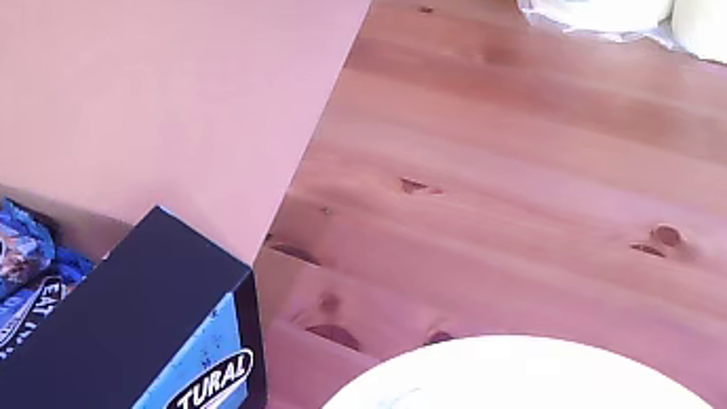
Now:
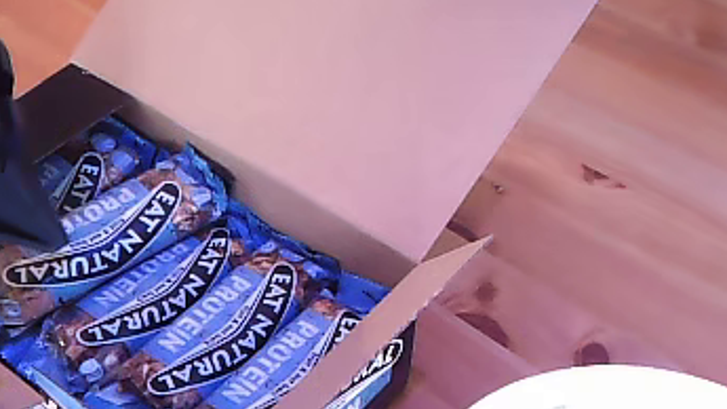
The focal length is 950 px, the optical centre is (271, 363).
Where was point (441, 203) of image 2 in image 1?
[261, 206]
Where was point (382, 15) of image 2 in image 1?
[175, 45]
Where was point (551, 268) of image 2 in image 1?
[387, 272]
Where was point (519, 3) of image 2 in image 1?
[300, 13]
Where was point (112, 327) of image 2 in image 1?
out of view
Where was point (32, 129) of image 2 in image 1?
out of view
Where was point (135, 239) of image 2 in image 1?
out of view
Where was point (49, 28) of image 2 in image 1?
out of view
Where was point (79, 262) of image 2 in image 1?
out of view
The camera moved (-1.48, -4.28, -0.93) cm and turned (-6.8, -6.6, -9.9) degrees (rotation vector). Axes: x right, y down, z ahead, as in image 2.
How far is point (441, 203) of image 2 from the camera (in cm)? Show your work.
Match in image 1: (261, 206)
Lens distortion: small
Corrected for the turn = (261, 206) rotated by (6.8, 6.6, 9.9) degrees = (410, 96)
Shift in y = 96 - 203 = -107 px
Pixels from centre = 96 - 363 = -267 px
Depth = (focal length · move down - pixels from centre · move ahead) / shift = (950 · (-4.28) - (-267) · (-0.93)) / (-107) = (-4066 - 248.31) / (-107) = -4314.31 / (-107) = 40.3 cm
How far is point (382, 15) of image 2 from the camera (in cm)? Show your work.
Match in image 1: (175, 45)
Lens distortion: small
Corrected for the turn = (175, 45) rotated by (6.8, 6.6, 9.9) degrees = (351, -88)
Shift in y = -88 - 15 = -103 px
Pixels from centre = -88 - 363 = -451 px
Depth = (focal length · move down - pixels from centre · move ahead) / shift = (950 · (-4.28) - (-451) · (-0.93)) / (-103) = (-4066 - 419.43) / (-103) = -4485.43 / (-103) = 43.5 cm
